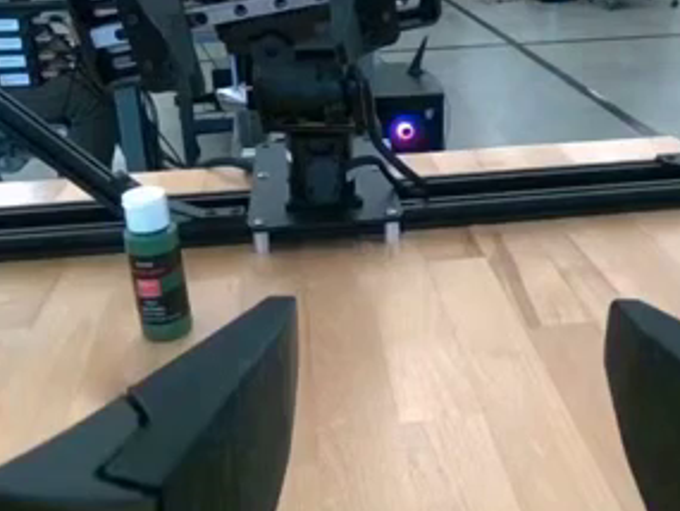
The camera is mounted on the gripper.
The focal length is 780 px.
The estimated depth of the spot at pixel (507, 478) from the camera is 390 millimetres.
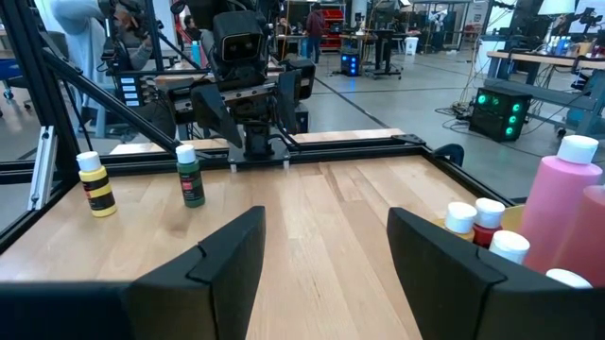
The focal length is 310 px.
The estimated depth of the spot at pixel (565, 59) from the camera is 2564 millimetres.
